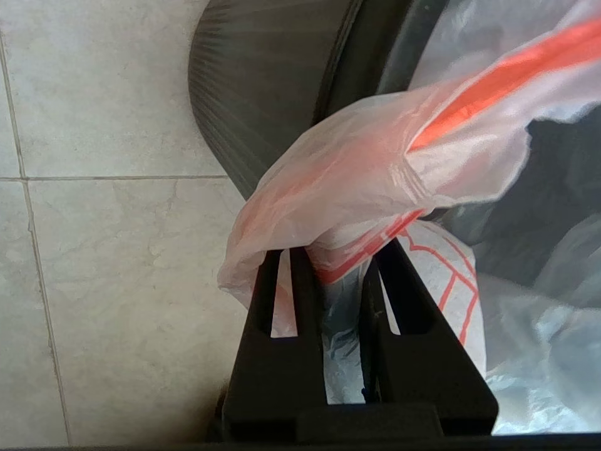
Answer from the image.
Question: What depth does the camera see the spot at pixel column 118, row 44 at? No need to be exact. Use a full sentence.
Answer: The spot at pixel column 118, row 44 is at a depth of 12 in.

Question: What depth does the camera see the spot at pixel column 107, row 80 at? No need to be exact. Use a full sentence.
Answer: The spot at pixel column 107, row 80 is at a depth of 12 in.

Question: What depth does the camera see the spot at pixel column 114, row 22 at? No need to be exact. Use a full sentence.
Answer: The spot at pixel column 114, row 22 is at a depth of 12 in.

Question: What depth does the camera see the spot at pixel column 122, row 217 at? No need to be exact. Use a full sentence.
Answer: The spot at pixel column 122, row 217 is at a depth of 14 in.

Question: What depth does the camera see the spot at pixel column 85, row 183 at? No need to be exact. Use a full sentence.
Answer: The spot at pixel column 85, row 183 is at a depth of 13 in.

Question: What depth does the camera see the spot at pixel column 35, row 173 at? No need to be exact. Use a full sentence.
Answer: The spot at pixel column 35, row 173 is at a depth of 12 in.

